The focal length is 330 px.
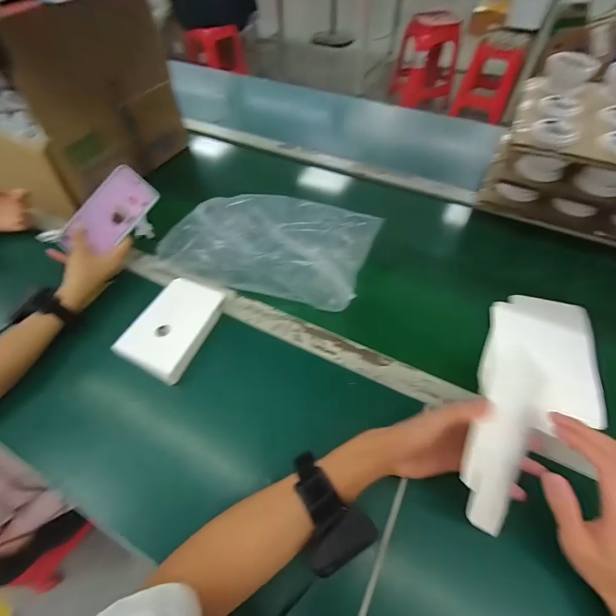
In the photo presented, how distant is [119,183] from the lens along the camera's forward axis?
0.529m

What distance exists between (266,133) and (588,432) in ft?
5.786

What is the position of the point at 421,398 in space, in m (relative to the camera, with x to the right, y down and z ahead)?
(0.155, 0.123, 0.446)

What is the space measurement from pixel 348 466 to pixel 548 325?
1.174 feet

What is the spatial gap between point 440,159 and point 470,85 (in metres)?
1.230

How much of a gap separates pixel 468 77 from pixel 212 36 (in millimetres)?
1755

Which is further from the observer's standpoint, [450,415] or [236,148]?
[236,148]

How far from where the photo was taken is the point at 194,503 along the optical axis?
74.4cm

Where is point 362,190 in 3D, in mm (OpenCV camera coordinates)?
(154, -334, 932)

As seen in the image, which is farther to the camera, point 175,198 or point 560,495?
point 175,198

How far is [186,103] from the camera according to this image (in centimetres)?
148.3

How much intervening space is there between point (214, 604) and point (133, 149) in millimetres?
772

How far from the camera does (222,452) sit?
78.1 cm

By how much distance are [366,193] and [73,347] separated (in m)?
0.782

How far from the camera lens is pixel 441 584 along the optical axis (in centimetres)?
39.5

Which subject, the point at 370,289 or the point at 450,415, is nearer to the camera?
the point at 450,415

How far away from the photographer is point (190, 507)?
737 mm

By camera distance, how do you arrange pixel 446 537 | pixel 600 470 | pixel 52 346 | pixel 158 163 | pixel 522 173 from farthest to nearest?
pixel 158 163
pixel 522 173
pixel 52 346
pixel 446 537
pixel 600 470

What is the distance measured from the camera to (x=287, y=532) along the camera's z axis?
33.3 cm

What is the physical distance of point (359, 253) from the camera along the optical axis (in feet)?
1.743

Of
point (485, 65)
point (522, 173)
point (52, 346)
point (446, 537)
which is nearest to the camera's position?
point (446, 537)

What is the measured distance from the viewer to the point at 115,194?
532 millimetres

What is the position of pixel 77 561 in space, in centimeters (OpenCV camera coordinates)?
(-66.9, 73.7, 95.0)
